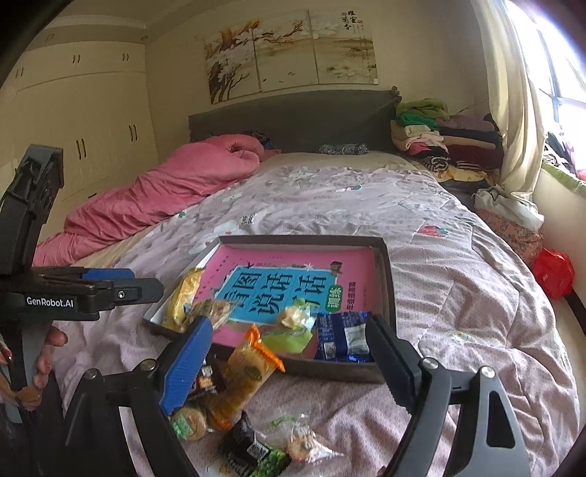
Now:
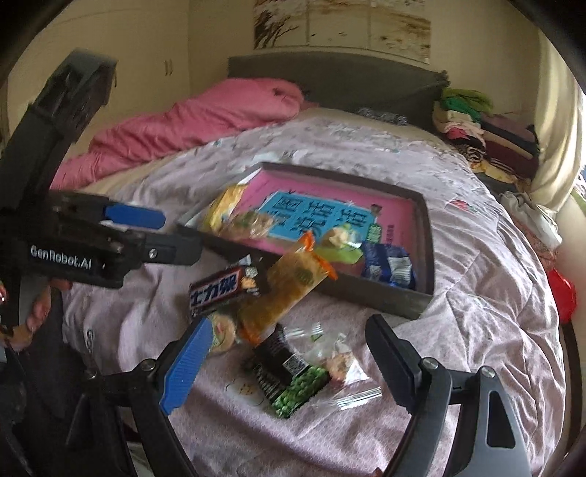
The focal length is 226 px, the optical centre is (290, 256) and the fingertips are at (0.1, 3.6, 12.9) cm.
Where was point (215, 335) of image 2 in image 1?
[188, 425]
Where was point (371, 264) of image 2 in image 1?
[326, 341]
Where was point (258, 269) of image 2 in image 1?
[212, 367]
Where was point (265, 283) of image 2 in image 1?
[221, 381]
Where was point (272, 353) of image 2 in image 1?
[237, 441]
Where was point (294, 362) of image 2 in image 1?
[256, 448]
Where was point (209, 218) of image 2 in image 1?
[171, 310]
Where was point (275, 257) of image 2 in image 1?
[229, 351]
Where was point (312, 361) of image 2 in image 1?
[274, 446]
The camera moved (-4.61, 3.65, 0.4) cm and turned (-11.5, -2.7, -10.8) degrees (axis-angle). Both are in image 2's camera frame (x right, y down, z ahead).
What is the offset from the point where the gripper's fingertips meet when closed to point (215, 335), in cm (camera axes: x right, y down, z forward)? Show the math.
Same point in image 1: (188, 425)
Lens distortion: too large to triangulate
Estimated depth ≈ 17.1 cm
Right of the camera ≈ -6.2 cm
Down from the camera ≈ 6.5 cm
Offset = (right, down, depth) - fingertips = (-6.2, 6.5, 17.1) - (0.1, 3.6, 12.9) = (-6.3, 2.9, 4.2) cm
Is that point where the fingertips would close? no
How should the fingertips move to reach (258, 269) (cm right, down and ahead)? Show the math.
Same point in image 1: (212, 367)
Lens distortion: too large to triangulate
Estimated depth ≈ 18.2 cm
Right of the camera = (x - centre x) * depth / focal length = (258 - 290) * 18.2 / 226 = -2.6 cm
Down from the camera = (y - centre y) * depth / focal length = (269 - 256) * 18.2 / 226 = 1.0 cm
Offset = (right, down, depth) - fingertips = (-2.6, 1.0, 18.2) - (0.1, 3.6, 12.9) = (-2.7, -2.6, 5.3) cm
Is that point where the fingertips would close? no
